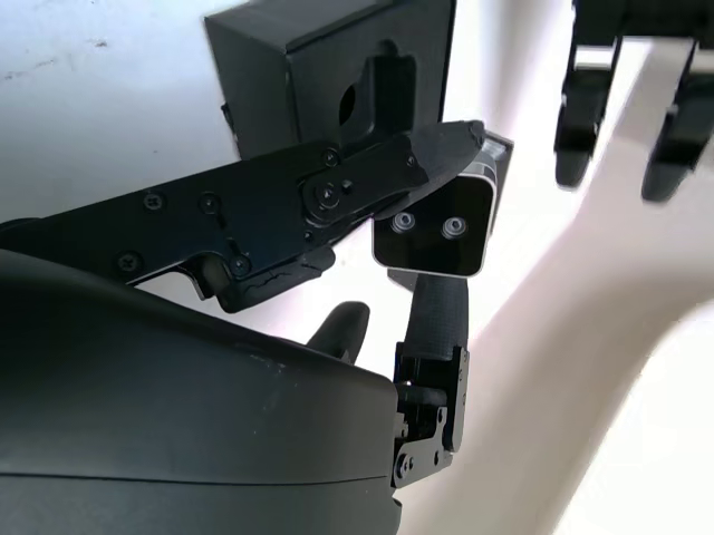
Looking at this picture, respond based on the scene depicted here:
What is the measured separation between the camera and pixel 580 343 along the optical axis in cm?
79.5

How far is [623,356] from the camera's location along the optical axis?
2.574 ft

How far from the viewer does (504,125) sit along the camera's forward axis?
1.157 ft

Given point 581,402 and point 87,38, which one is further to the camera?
point 581,402

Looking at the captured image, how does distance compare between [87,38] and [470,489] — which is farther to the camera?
[470,489]

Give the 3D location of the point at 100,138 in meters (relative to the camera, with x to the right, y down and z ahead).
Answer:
(-0.078, -0.038, 0.128)

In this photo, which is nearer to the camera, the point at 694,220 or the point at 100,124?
the point at 100,124

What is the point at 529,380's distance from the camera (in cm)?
74.8

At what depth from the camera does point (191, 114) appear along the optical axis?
14.5cm

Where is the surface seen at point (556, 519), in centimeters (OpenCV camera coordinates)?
(28.0, 37.1, 64.0)

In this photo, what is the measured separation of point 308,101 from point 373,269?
0.544 ft

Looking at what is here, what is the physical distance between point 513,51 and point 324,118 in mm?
213

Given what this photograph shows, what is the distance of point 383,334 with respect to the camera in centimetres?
36.9

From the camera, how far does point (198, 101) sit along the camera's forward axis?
0.476 feet

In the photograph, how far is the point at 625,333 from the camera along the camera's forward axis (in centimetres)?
81.0

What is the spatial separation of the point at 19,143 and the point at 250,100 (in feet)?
0.218
